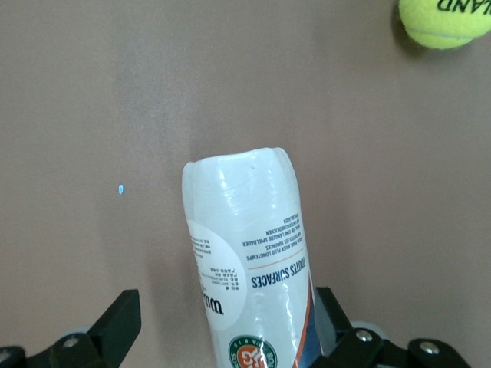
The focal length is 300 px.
Q: Does the can lie left or right of the jaws?
A: Confirmed: right.
